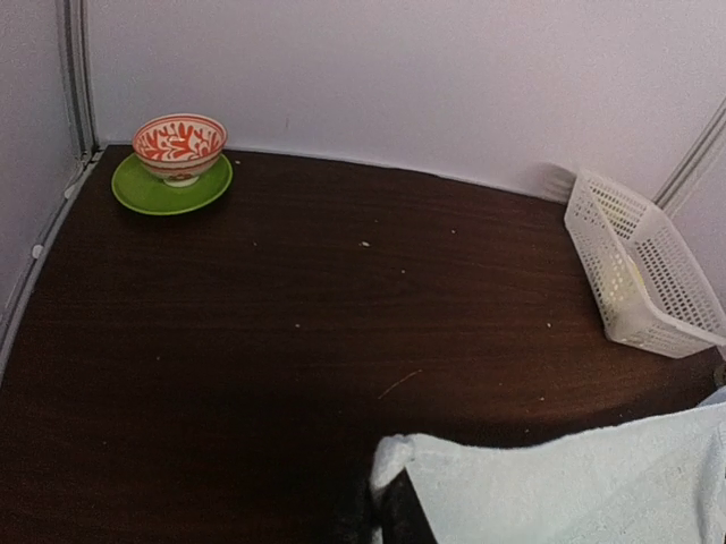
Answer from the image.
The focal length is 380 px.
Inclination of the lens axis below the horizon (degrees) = 45
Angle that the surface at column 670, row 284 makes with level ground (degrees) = 77
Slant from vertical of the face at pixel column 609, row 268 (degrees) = 22
